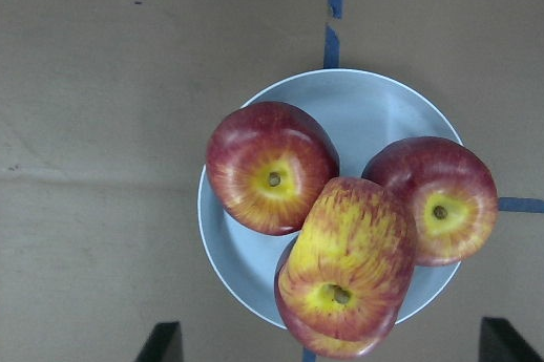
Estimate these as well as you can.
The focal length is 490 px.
The plate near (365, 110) appears at a camera distance of 31.9 cm.
The end effector points straight at the plate after shifting 3.5 cm to the right and 7.1 cm up.
